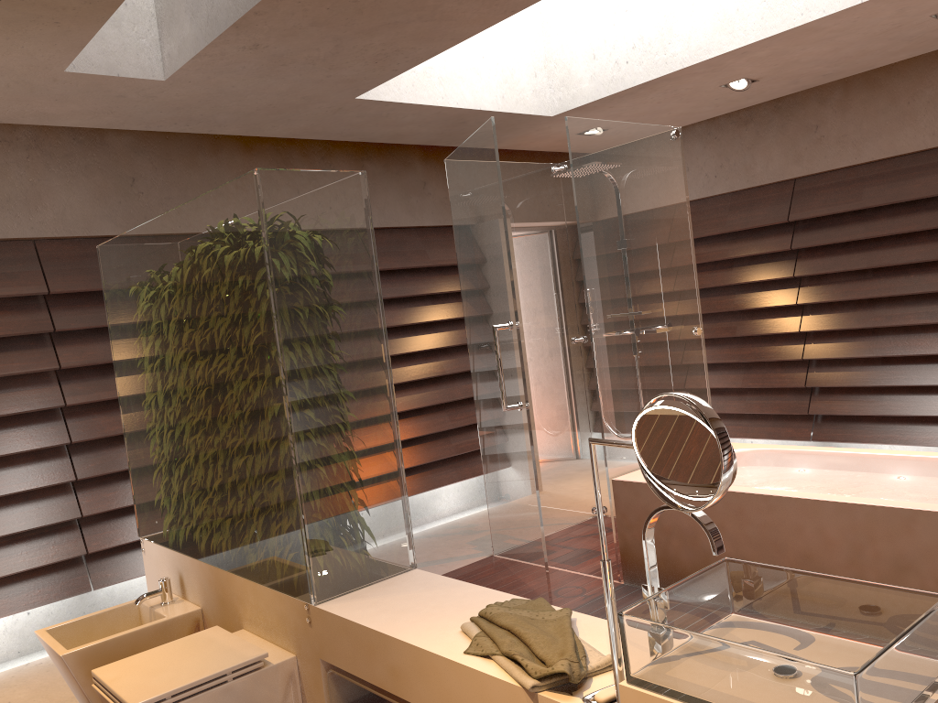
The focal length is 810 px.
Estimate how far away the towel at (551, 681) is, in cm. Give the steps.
Endpoints: (461, 630), (612, 663)
Actual size ≈ 34.0 cm
Apparent size = √((612 − 461)² + (663 − 630)²) = 155 px
Distance from the camera = focal length × actual size / apparent size = 810 × 34.0 / 155 = 177.7 cm
